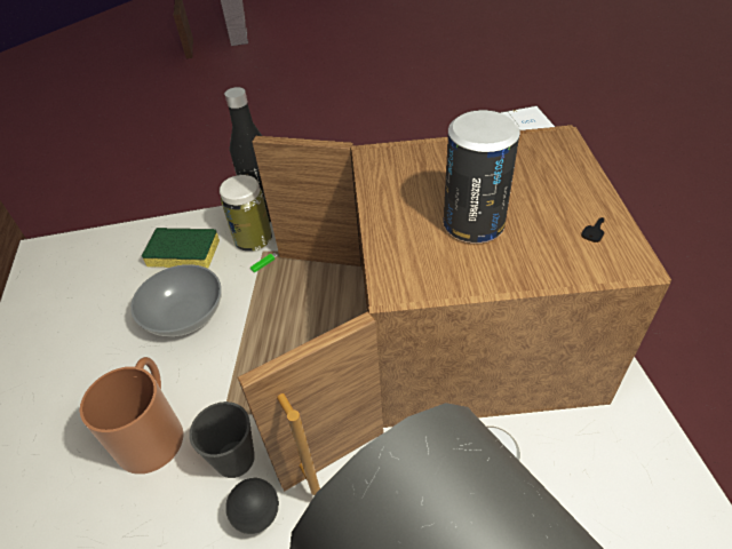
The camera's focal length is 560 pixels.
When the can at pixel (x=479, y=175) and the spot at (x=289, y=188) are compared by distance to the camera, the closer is the can at pixel (x=479, y=175).
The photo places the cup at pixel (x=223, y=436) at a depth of 67.9 cm.
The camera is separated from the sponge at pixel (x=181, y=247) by 90.8 cm.
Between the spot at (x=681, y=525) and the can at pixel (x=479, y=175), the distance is 43.2 cm.
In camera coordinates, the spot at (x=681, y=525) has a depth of 59.9 cm.
